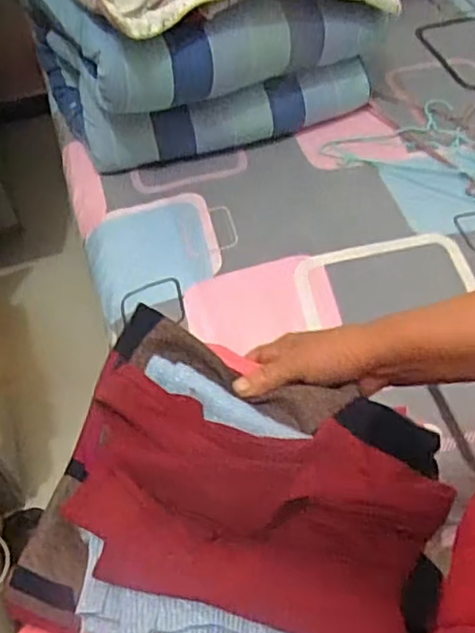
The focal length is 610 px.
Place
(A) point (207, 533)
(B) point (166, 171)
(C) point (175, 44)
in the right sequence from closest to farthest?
1. (A) point (207, 533)
2. (C) point (175, 44)
3. (B) point (166, 171)

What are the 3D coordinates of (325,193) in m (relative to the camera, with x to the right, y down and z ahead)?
(0.168, -0.238, 1.173)

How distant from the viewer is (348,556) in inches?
16.83

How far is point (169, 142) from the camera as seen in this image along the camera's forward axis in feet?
3.852

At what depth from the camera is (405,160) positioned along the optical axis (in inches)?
48.53

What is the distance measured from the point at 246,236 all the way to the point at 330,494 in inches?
29.80

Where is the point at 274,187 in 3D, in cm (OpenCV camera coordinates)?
(7.1, -24.8, 116.9)

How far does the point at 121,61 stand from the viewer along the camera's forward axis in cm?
97.5

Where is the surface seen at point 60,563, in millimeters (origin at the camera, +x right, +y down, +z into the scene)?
(-124, 172, 438)

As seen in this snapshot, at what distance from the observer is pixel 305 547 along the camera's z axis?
428 mm

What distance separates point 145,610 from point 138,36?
840 mm

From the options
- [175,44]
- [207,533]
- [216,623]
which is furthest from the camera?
[175,44]

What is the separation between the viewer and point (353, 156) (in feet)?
4.059

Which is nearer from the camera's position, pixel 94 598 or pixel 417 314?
pixel 94 598

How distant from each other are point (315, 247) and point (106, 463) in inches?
29.29

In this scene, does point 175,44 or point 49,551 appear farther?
point 175,44

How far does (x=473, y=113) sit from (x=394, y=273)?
0.483 metres

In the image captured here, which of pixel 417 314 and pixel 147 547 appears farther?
pixel 417 314

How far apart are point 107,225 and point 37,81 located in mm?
926

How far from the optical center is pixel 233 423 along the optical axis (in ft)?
1.450

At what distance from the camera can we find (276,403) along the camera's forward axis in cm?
47.7

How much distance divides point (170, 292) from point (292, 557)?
65.4 centimetres

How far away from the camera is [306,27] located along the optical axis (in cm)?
109.1
